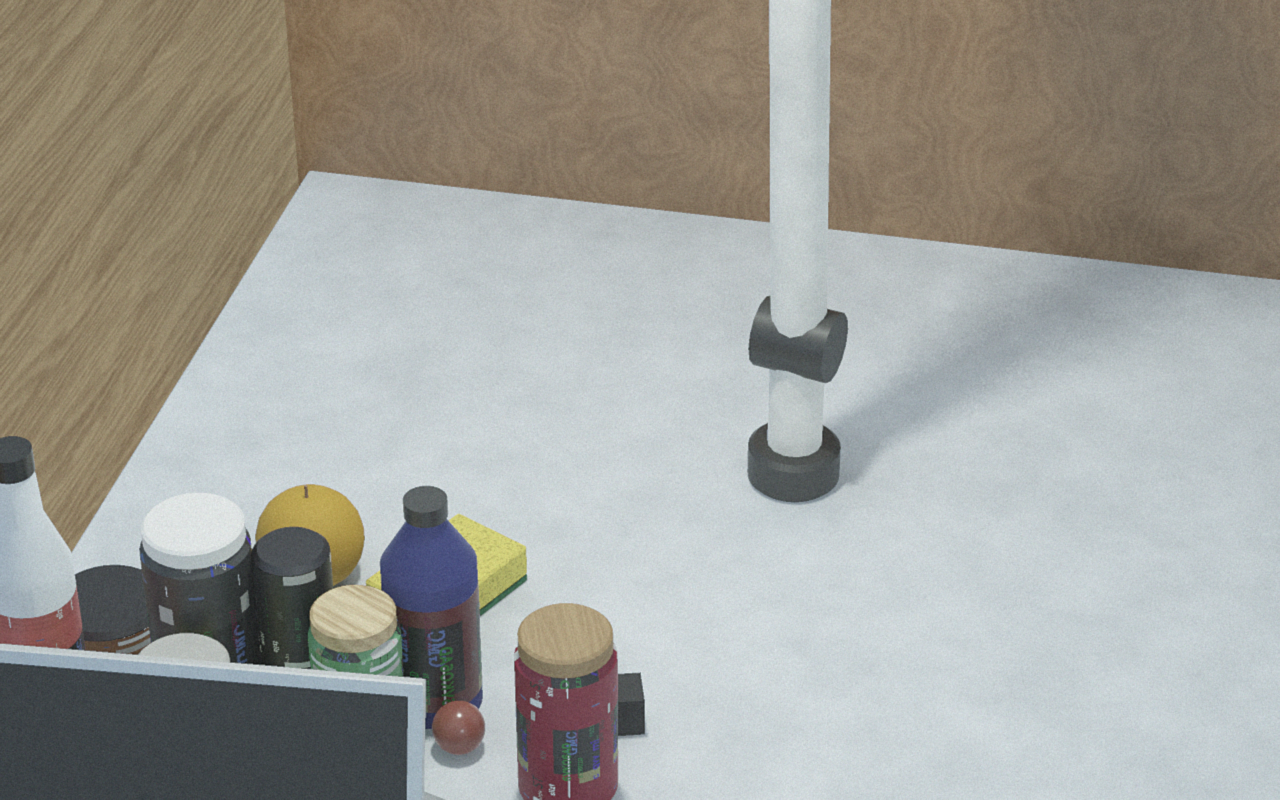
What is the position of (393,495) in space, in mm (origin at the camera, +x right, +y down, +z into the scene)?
(-189, 73, 2171)

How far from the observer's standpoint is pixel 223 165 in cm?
409.9

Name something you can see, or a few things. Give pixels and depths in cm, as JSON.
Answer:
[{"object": "jar", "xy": [200, 573], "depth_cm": 187.3}, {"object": "bottle", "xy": [435, 601], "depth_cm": 188.7}]

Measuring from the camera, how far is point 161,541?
1.873 meters

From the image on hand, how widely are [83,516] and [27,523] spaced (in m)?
1.589

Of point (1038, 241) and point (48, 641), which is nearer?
point (48, 641)

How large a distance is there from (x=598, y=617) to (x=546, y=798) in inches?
5.12

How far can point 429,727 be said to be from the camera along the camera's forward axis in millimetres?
1950

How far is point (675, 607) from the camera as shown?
6.758ft

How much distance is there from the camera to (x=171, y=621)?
1896mm

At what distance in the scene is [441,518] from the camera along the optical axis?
6.151ft

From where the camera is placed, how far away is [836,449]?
85.19 inches

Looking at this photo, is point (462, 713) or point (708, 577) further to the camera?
point (708, 577)

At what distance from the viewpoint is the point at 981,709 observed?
1.968 metres

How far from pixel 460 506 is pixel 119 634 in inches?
11.82

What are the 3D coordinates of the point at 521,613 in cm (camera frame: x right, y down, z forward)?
(-8.6, 15.5, 205.4)

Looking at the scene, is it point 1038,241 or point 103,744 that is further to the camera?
point 1038,241

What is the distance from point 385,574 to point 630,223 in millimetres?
685
